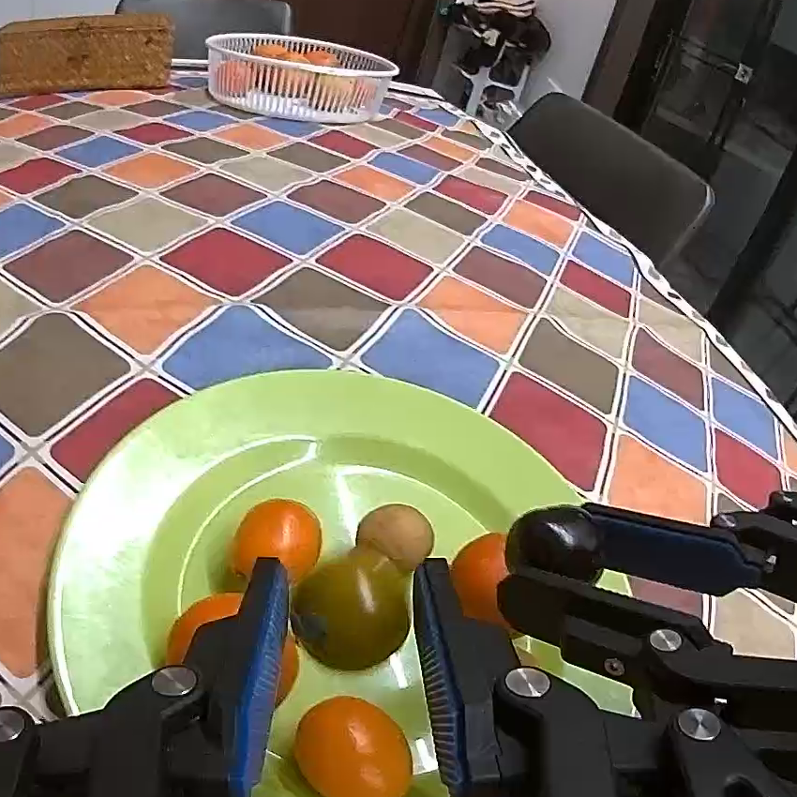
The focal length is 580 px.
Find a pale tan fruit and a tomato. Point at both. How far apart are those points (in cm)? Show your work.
Pale tan fruit: at (396, 534), depth ≈ 20.3 cm
Tomato: at (353, 617), depth ≈ 15.8 cm
Difference in the image plane ≈ 2.2 cm
Depth difference = 20.3 − 15.8 = 4.5 cm
Total distance = √(difference in the image plane² + depth difference²) = √(2.2² + 4.5²) = 5.0 cm
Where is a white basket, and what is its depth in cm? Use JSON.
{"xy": [302, 78], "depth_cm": 59.1}
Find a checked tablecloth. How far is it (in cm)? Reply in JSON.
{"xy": [77, 279], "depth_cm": 31.3}
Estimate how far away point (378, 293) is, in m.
0.36
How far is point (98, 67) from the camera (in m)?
0.60
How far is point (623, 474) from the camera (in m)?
0.29
